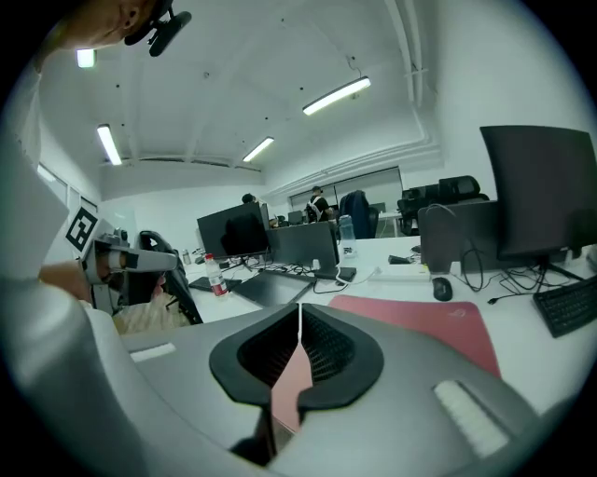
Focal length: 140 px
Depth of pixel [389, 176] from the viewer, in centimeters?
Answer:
283.8 cm.
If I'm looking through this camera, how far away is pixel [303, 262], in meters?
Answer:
0.803 m.
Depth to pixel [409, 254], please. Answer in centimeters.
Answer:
62.2 cm.
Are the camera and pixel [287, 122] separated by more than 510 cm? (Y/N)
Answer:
N.
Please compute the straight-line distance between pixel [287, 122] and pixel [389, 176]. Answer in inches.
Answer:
108.1 in.
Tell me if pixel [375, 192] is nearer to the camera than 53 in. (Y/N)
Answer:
N.
